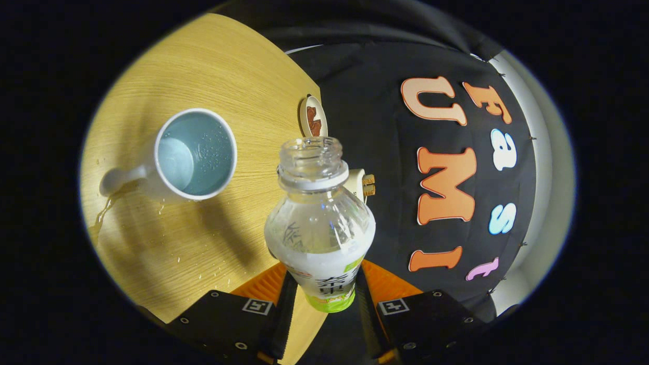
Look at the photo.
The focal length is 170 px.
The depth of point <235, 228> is 23.4 centimetres.
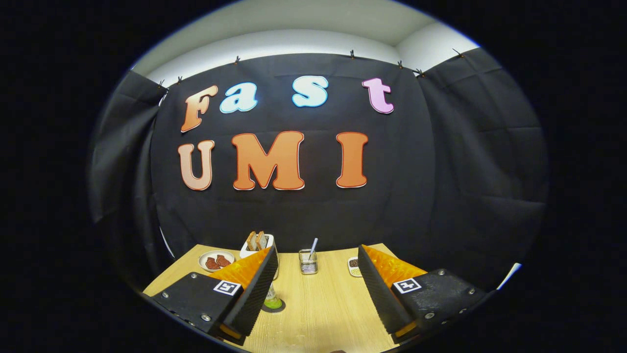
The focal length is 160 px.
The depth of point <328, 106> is 68.6 centimetres.
